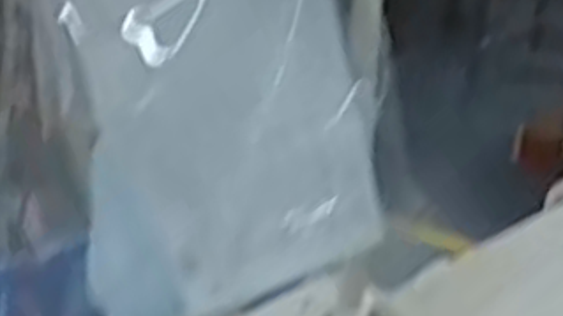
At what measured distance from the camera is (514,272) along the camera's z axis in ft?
1.509

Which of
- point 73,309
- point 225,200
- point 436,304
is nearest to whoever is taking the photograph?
point 436,304

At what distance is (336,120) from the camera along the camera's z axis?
66.9cm

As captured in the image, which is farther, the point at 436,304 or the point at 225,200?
the point at 225,200

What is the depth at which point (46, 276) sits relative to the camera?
0.551 metres

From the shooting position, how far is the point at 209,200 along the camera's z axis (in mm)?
622

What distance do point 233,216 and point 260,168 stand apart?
0.095 feet

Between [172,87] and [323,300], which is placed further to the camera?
[323,300]

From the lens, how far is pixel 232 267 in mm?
623

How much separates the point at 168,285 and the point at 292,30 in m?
0.149

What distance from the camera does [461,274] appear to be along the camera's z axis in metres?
0.475

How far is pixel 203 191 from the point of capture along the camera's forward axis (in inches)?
24.39

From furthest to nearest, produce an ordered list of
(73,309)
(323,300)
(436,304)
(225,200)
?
(323,300) → (225,200) → (73,309) → (436,304)

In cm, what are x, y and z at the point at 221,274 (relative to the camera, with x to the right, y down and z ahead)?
(-3.0, 5.9, 61.8)

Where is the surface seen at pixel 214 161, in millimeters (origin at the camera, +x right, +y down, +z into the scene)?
(-34, 2, 624)

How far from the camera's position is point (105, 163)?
596 mm

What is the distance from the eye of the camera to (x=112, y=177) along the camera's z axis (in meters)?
0.598

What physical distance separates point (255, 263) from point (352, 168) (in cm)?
8.1

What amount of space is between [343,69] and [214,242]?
12.5 cm

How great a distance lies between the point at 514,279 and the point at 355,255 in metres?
0.224

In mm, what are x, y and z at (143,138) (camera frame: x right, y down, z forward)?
(-69, -10, 607)

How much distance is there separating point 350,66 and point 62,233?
0.652ft

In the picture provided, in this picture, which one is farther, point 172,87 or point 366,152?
point 366,152
